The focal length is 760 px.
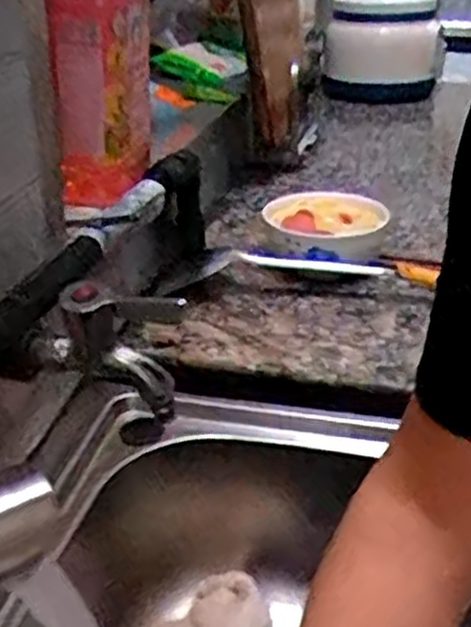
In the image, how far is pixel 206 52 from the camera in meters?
1.265

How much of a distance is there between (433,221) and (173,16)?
535 millimetres

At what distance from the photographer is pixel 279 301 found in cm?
77.7

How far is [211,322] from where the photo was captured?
73.8cm

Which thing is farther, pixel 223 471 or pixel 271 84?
pixel 271 84

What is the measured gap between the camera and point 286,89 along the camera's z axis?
45.46 inches

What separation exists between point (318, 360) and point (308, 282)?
143mm

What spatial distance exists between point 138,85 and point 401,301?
33.6cm

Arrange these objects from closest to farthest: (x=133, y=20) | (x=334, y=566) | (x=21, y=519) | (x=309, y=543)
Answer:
(x=21, y=519)
(x=334, y=566)
(x=133, y=20)
(x=309, y=543)

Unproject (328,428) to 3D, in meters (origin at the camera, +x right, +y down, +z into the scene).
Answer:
(0.072, 0.090, 0.605)

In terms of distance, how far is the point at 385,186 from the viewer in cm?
108.5

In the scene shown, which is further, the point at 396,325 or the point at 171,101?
the point at 171,101

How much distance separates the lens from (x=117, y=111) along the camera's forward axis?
0.650m

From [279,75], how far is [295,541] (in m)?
0.702

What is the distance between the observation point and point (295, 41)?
1.235 meters

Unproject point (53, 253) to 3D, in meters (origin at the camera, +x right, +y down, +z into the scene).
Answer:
(-0.137, -0.045, 0.569)

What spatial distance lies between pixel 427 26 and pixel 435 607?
4.484 ft

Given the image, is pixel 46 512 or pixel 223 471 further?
pixel 223 471

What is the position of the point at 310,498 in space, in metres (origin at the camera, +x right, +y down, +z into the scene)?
(0.070, 0.172, 0.727)

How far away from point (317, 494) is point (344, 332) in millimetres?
154

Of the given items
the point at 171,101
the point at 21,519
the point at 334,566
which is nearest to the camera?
the point at 21,519

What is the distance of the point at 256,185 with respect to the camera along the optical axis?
1081mm

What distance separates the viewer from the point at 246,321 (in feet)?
2.443
